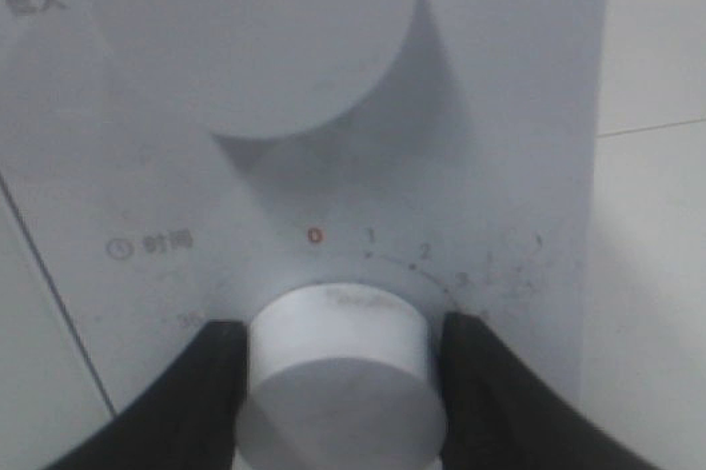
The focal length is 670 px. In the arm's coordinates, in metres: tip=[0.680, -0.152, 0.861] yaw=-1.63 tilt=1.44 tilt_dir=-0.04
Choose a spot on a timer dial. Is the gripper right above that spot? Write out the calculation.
Timer dial: pixel (251, 7)
Where the gripper would land: (338, 367)
Gap right in the picture: about -0.002 m
Gap up in the picture: about -0.014 m (measured parallel to the ground, though from here the point appears above the landing spot)
Picture right, in the arm's axes = (cos(yaw), sin(yaw)) = (cos(-1.63), sin(-1.63)) = (-0.059, -0.998)
Picture up, in the arm's axes = (-sin(yaw), cos(yaw)) = (0.998, -0.059)
Move = gap right * picture right + gap up * picture up = -0.002 * (-0.059, -0.998) + (-0.014) * (0.998, -0.059) = (-0.014, 0.003) m
Goal = tip + move = (0.680, -0.152) + (-0.014, 0.003) = (0.666, -0.149) m
Length of the move = sqrt((-0.014)^2 + 0.003^2) = 0.014 m
Lined up (within 0.02 m)? 0.014 < 0.02, so yes
